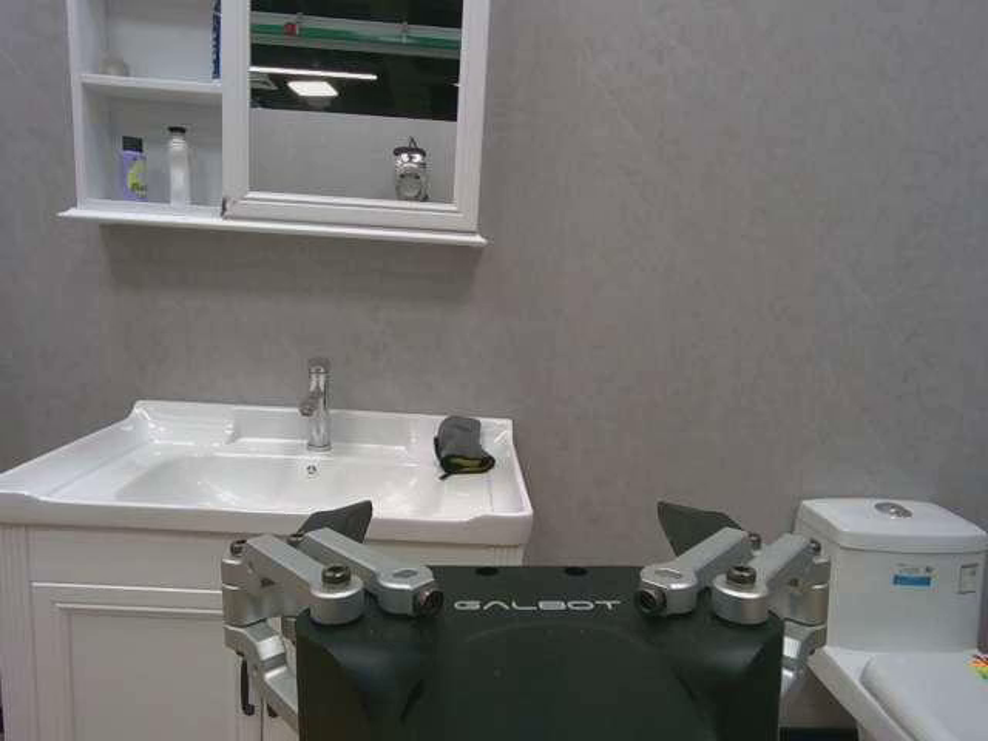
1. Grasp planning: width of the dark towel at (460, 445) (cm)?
9.5 cm
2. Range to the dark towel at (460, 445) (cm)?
114.1 cm
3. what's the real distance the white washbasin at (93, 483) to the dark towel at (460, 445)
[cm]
61.1 cm
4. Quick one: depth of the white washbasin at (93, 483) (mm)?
960 mm
